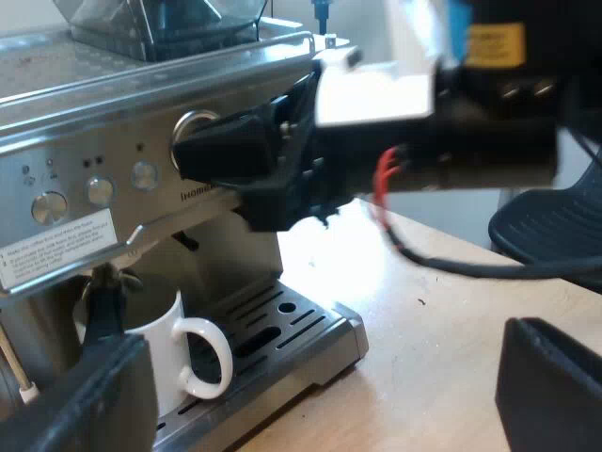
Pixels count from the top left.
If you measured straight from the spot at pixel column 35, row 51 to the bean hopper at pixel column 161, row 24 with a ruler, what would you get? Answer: 0.107 meters
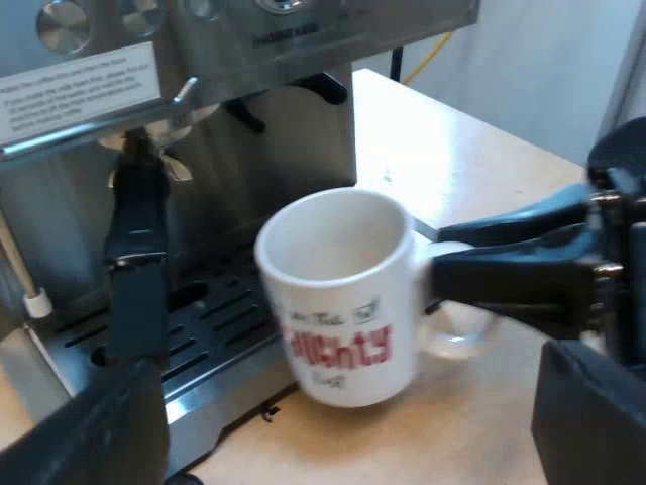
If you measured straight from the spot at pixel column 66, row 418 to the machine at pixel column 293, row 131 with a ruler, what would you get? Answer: 0.400 meters
